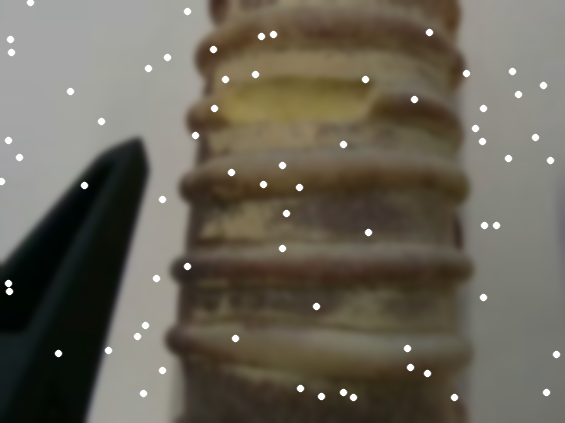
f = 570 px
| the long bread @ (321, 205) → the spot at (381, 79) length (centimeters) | 2.8 |
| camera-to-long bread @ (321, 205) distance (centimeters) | 10.4 |
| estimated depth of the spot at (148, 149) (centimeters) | 17.8 |
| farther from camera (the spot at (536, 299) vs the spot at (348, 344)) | spot at (536, 299) |
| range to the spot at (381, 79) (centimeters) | 10.9 |
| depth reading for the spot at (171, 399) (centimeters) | 16.4 |
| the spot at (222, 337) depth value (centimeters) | 10.4 |
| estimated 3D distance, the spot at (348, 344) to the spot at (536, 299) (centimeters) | 7.8 |
